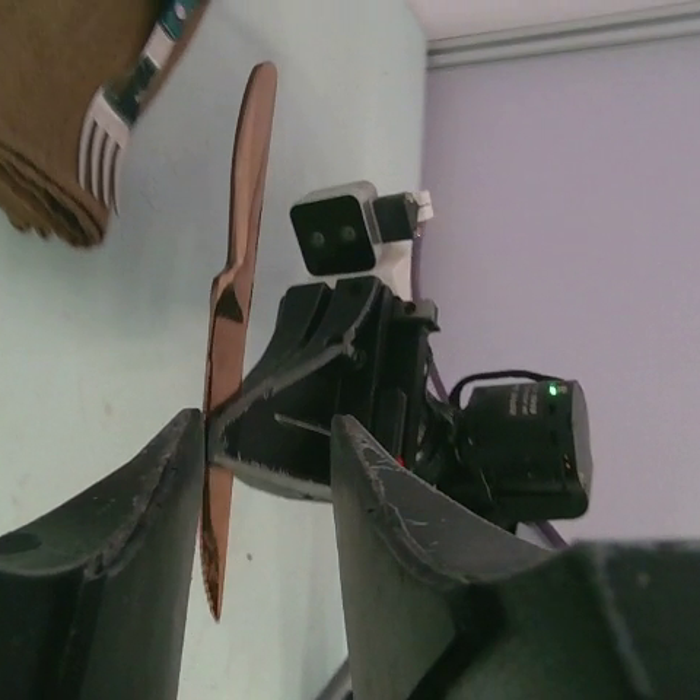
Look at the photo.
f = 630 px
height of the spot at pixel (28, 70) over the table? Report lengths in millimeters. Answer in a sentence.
Its height is 20 millimeters.
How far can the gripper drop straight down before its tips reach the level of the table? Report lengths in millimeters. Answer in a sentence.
The drop is 143 millimeters.
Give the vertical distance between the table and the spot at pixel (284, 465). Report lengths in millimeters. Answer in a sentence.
Its height is 108 millimeters.
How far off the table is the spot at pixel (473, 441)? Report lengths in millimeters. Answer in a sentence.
Its height is 159 millimeters.
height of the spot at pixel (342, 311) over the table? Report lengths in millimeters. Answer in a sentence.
It's 110 millimeters up.
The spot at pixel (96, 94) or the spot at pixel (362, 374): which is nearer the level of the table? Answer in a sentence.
The spot at pixel (96, 94) is lower.
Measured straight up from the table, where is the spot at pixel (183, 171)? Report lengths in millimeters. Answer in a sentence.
It's 0 millimeters up.
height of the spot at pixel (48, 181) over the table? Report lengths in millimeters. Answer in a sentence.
It's 28 millimeters up.
